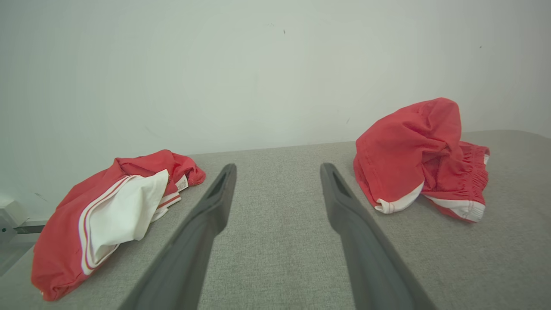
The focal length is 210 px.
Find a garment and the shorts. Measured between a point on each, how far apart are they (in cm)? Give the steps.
Garment: at (116, 210), depth ≈ 24.5 cm
Shorts: at (419, 155), depth ≈ 26.0 cm
Offset across the image ≈ 37.8 cm
Depth offset = 26.0 − 24.5 = 1.5 cm
Straight-line distance = √(offset across the image² + depth offset²) = √(37.8² + 1.5²) = 37.8 cm
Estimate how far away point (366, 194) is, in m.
0.298
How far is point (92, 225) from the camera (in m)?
0.223
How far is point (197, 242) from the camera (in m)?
0.070
